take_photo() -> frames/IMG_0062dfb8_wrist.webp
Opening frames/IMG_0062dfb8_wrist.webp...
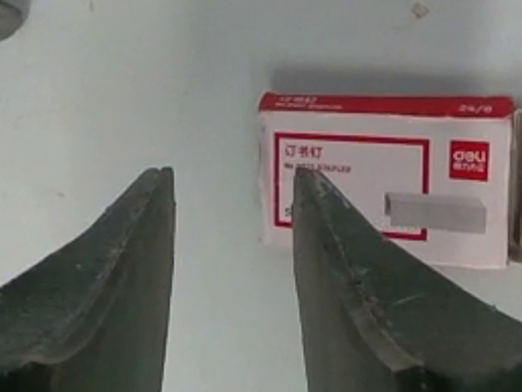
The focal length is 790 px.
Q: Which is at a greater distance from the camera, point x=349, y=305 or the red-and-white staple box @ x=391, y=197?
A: The red-and-white staple box @ x=391, y=197.
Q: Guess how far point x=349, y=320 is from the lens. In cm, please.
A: 8.1 centimetres.
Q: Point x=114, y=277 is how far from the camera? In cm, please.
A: 9.4 centimetres.
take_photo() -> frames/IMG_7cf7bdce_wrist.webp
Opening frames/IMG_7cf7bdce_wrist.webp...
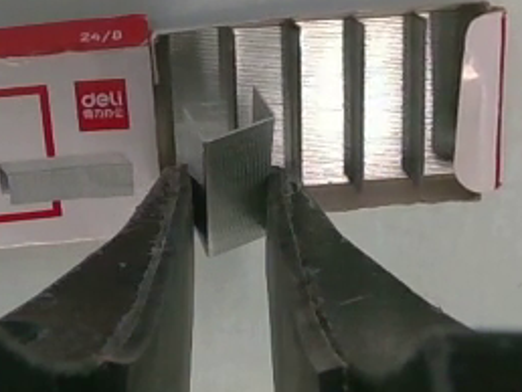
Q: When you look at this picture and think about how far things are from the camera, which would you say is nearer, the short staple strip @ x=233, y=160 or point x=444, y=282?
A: The short staple strip @ x=233, y=160.
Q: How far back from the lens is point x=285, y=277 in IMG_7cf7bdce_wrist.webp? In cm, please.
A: 9.9 centimetres.
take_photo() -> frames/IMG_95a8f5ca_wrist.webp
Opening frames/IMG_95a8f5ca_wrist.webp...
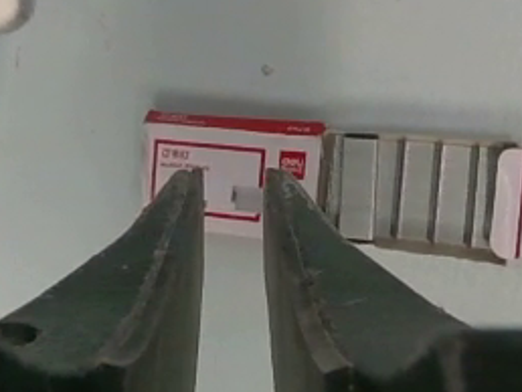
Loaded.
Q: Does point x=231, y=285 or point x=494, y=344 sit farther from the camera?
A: Point x=231, y=285.
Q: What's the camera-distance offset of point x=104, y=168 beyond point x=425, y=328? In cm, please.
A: 23.0 centimetres.
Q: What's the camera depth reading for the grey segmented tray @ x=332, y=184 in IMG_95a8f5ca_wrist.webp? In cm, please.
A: 28.4 centimetres.
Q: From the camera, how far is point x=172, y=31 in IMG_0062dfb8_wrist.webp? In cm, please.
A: 23.5 centimetres.
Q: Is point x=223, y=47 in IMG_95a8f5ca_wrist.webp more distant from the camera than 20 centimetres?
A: Yep.
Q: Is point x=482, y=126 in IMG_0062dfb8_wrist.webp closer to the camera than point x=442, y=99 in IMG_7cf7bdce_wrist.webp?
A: Nope.
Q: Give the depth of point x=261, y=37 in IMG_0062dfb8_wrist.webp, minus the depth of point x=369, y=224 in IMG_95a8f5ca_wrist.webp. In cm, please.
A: -5.7 centimetres.
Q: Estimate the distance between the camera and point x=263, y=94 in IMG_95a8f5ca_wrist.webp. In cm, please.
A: 29.3 centimetres.
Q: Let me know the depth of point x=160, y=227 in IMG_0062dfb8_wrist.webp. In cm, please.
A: 12.2 centimetres.
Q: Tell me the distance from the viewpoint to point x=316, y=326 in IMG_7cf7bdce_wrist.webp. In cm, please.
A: 8.0 centimetres.
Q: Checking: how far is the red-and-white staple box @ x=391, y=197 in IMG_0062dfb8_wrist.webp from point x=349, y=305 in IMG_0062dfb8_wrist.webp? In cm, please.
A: 12.5 centimetres.
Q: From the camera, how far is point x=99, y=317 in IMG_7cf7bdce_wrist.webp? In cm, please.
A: 8.2 centimetres.
